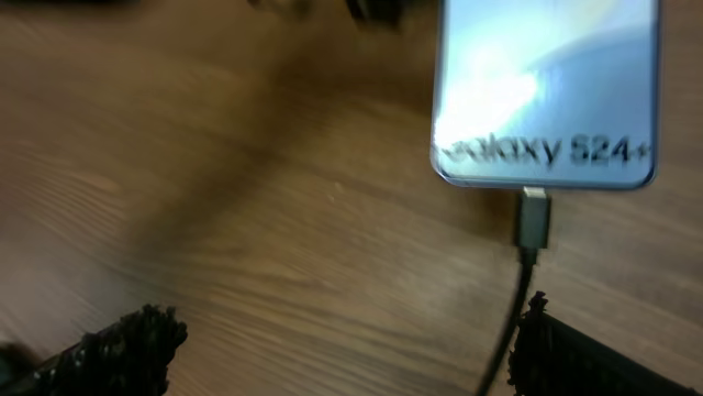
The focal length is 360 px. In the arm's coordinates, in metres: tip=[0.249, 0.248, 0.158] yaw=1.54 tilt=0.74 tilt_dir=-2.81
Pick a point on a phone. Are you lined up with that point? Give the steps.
Phone: pixel (545, 120)
Going straight down, the gripper lands at: (423, 303)
Error right in the image ≈ 0.062 m
Error up in the image ≈ 0.069 m
Image right, in the arm's axes = (cos(yaw), sin(yaw)) = (cos(1.54), sin(1.54)) = (0.031, 1.000)
Image up, in the arm's axes = (-sin(yaw), cos(yaw)) = (-1.000, 0.031)
Move = error right * image right + error up * image up = 0.062 * (0.031, 1.000) + 0.069 * (-1.000, 0.031) = (-0.067, 0.064) m
Target = tip + move = (0.249, 0.248) + (-0.067, 0.064) = (0.182, 0.312) m
Length of the move = sqrt((-0.067)^2 + 0.064^2) = 0.093 m
Lined up (within 0.02 m)? 0.093 >= 0.02, so no
